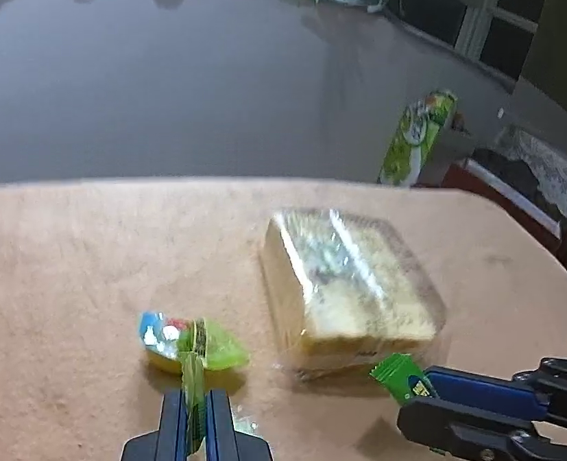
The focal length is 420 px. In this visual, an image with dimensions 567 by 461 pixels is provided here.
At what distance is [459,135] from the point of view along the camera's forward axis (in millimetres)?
1001

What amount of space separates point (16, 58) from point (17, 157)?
17.4 cm

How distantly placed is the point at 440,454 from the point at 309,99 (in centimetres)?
77.2

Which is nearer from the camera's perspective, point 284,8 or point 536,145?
point 284,8

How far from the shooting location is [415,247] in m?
0.357

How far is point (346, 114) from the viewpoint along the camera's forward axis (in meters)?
0.928

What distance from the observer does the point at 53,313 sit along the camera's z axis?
0.583 feet

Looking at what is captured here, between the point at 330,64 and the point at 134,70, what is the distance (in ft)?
1.299

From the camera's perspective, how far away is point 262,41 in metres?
0.727

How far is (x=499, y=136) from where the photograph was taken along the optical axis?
127.2cm

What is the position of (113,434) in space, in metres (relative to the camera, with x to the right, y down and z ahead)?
(-0.064, 0.078, 0.139)

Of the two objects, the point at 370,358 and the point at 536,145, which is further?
the point at 536,145

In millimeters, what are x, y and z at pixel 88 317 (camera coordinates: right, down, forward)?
(-94, 41, 184)

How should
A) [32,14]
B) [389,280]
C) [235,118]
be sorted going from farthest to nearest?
[235,118] > [32,14] > [389,280]

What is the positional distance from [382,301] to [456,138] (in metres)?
0.921

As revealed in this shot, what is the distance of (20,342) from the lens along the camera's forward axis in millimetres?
157

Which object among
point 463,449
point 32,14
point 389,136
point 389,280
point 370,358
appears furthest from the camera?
point 389,136

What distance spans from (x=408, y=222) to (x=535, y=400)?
0.856 feet

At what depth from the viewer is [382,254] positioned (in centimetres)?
24.6

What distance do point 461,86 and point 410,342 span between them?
41.99 inches

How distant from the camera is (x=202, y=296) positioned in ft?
0.732

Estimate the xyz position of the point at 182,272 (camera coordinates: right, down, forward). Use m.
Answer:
(-0.057, 0.024, 0.234)

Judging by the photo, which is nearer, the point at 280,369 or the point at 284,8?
the point at 280,369
